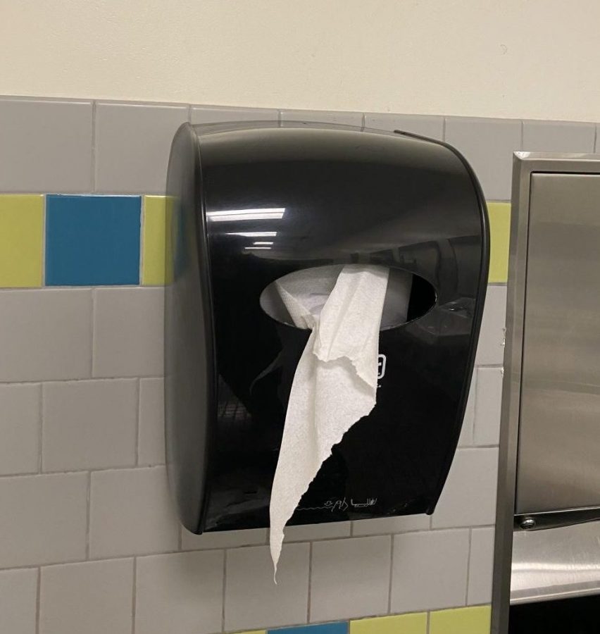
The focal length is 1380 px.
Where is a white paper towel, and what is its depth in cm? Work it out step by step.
Position in the image: (327, 374)
Endpoints: (276, 570), (352, 264)
Size in the image = sqrt((352 - 276)^2 + (570 - 264)^2) = 315 px
Physical size: about 31.0 cm
Distance = focal length * physical size / size in the image = 1380 * 31.0 / 315 = 135.8 cm
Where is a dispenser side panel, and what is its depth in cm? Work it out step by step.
Position in the image: (187, 334)
Endpoints: (184, 125), (193, 531)
Size in the image = sqrt((193 - 184)^2 + (531 - 125)^2) = 406 px
Physical size: about 41.5 cm
Distance = focal length * physical size / size in the image = 1380 * 41.5 / 406 = 141.1 cm
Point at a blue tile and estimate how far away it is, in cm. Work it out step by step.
Position in the image: (92, 240)
Endpoints: (46, 250), (139, 230)
Size in the image = sqrt((139 - 46)^2 + (250 - 230)^2) = 95 px
Physical size: about 10.8 cm
Distance = focal length * physical size / size in the image = 1380 * 10.8 / 95 = 156.9 cm
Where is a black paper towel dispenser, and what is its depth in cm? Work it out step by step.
Position in the image: (260, 347)
Endpoints: (291, 522), (339, 127)
Size in the image = sqrt((339 - 291)^2 + (522 - 127)^2) = 398 px
Physical size: about 39.8 cm
Distance = focal length * physical size / size in the image = 1380 * 39.8 / 398 = 138.0 cm
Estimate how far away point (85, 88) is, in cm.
155.4
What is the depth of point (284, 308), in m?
1.38
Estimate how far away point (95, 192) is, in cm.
155.6
